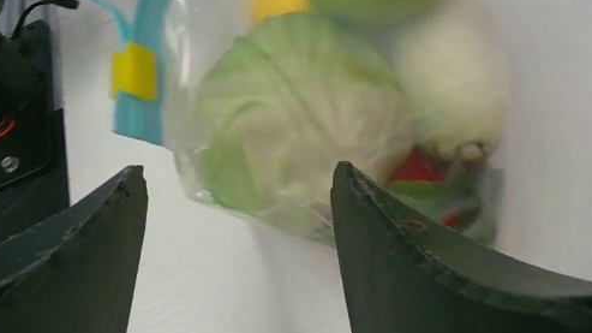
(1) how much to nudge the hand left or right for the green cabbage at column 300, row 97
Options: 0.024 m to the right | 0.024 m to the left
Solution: 0.024 m to the right
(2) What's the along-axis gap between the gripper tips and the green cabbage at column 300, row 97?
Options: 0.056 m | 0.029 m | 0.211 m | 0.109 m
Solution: 0.056 m
